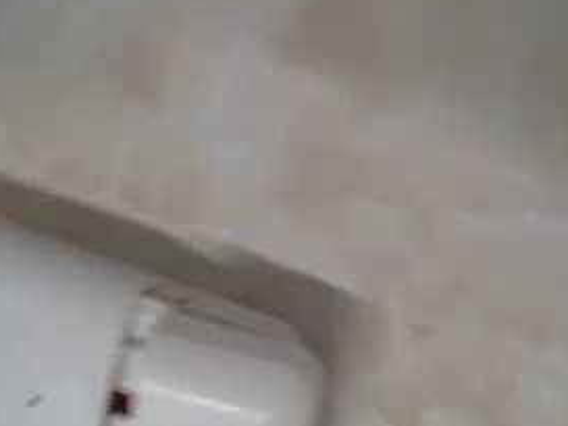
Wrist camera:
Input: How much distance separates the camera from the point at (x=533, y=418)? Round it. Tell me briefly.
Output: The depth is 0.16 m.
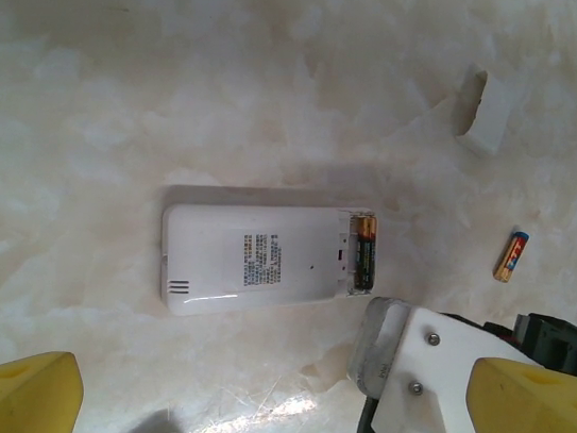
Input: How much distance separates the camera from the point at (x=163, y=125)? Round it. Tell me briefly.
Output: The depth is 0.20 m.
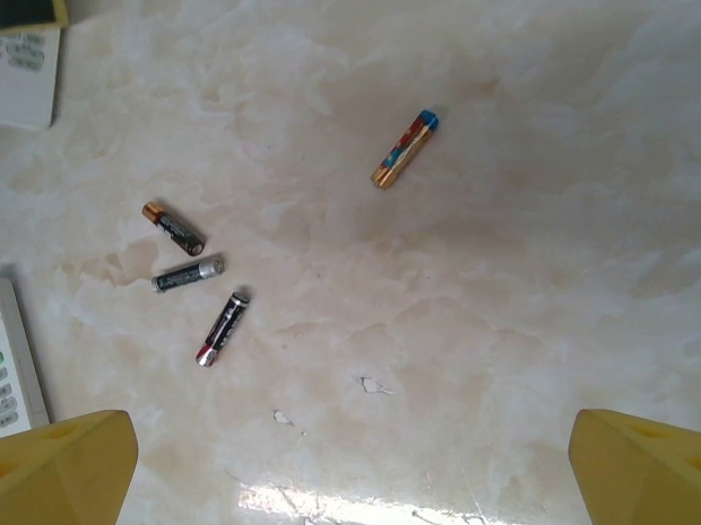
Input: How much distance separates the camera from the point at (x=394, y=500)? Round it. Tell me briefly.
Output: The depth is 0.21 m.
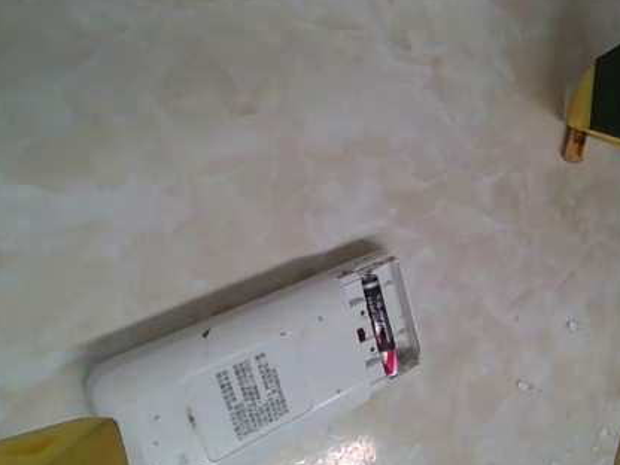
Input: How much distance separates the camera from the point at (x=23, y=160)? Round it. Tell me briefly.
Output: The depth is 0.19 m.
